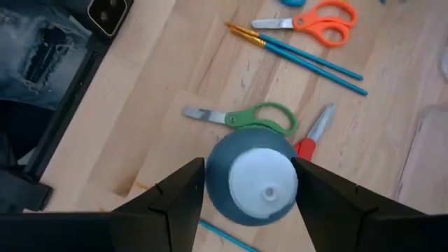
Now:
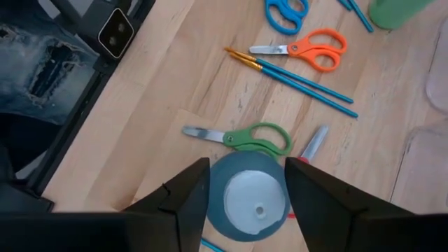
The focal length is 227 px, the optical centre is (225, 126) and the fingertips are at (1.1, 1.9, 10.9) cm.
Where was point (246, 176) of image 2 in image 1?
[254, 154]
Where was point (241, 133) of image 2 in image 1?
[244, 113]
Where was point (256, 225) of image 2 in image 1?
[265, 207]
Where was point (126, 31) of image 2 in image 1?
[118, 5]
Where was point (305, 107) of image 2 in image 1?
[312, 85]
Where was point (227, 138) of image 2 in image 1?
[229, 119]
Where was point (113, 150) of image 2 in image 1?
[110, 133]
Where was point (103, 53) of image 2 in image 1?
[95, 30]
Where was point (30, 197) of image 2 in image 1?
[28, 183]
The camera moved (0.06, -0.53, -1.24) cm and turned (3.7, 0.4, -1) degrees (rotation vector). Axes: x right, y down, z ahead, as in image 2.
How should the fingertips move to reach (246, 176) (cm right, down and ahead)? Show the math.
Same point in image 1: (254, 154)
Lens distortion: small
Corrected for the turn = (254, 154) rotated by (-3.7, -0.4, 1) degrees = (252, 169)
Parallax in y = 169 - 176 = -7 px, too small to triangulate
Depth ≈ 10.5 cm
Right of the camera = (x - centre x) × depth / focal length = (246 - 225) × 10.5 / 227 = 1.0 cm
Down from the camera = (y - centre y) × depth / focal length = (176 - 126) × 10.5 / 227 = 2.3 cm
From the fingertips = (right, down, depth) - fingertips = (1.0, 2.3, 10.5) - (1.1, 1.9, 10.9) = (-0.1, 0.4, -0.4) cm
Would the fingertips close on that exact spot? yes
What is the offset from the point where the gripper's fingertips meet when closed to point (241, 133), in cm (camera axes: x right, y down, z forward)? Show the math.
Same point in image 1: (244, 113)
Lens distortion: small
Corrected for the turn = (244, 113) rotated by (-3.7, -0.4, 1) degrees = (242, 128)
Parallax in y = 128 - 133 = -5 px, too small to triangulate
Depth ≈ 25.6 cm
Right of the camera = (x - centre x) × depth / focal length = (241 - 225) × 25.6 / 227 = 1.8 cm
Down from the camera = (y - centre y) × depth / focal length = (133 - 126) × 25.6 / 227 = 0.8 cm
From the fingertips = (right, down, depth) - fingertips = (1.8, 0.8, 25.6) - (1.1, 1.9, 10.9) = (0.7, -1.1, 14.7) cm
Would the fingertips close on that exact spot? no
